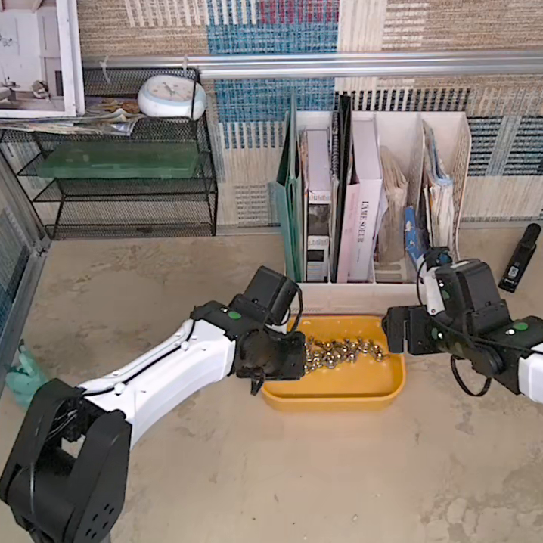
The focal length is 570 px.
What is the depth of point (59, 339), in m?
1.069
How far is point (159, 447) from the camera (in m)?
0.931
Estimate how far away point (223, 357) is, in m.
0.631
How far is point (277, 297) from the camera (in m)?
0.739
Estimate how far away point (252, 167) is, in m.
1.148
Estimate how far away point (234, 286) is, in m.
1.140
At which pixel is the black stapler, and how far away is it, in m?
(524, 250), 1.133 m
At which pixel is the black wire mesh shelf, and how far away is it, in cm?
(119, 169), 95.5 cm
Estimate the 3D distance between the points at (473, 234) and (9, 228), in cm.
96.5
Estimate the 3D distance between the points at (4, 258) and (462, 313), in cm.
91.6
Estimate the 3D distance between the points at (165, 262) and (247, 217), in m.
0.203
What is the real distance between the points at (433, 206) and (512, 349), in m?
0.412
